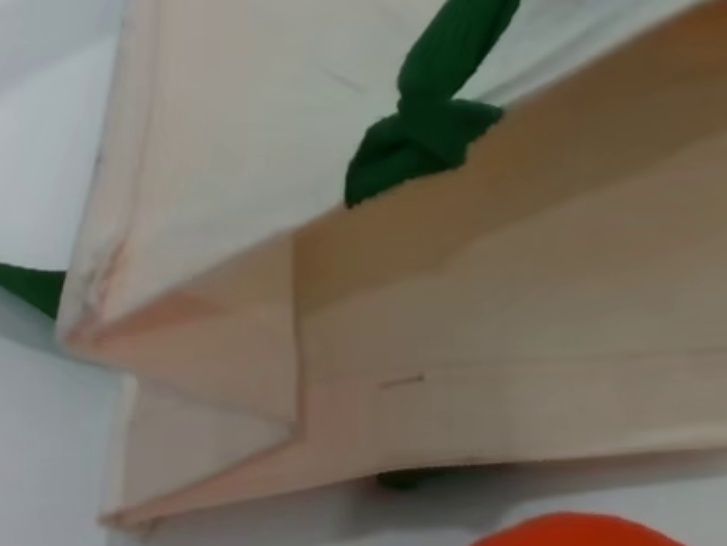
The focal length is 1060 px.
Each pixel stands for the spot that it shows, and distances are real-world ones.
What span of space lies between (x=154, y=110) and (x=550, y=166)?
0.14m

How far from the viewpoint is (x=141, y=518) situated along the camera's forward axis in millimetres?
264

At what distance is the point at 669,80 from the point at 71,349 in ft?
0.73

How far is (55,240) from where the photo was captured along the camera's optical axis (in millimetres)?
345

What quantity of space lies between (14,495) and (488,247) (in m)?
0.15

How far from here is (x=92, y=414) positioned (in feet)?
0.96

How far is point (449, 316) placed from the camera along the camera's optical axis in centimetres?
30.0

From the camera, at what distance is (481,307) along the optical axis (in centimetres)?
30.2

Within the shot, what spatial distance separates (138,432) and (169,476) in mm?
18

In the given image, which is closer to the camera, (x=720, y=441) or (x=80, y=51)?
(x=720, y=441)

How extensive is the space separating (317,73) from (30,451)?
0.18 metres

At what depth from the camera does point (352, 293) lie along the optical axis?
309mm

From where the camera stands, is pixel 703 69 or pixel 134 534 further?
pixel 703 69

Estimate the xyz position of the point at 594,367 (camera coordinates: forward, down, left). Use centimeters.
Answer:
(28.3, 2.5, -6.1)

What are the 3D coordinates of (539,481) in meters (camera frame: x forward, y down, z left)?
(0.262, 0.051, -0.043)

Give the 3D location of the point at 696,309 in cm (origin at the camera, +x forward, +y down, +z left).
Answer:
(29.4, 1.0, -9.2)

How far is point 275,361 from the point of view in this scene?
0.29 m

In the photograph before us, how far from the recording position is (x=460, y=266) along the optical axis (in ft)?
1.03

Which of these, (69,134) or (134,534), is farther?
(69,134)

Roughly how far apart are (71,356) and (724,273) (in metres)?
0.19

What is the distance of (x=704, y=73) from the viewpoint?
374mm
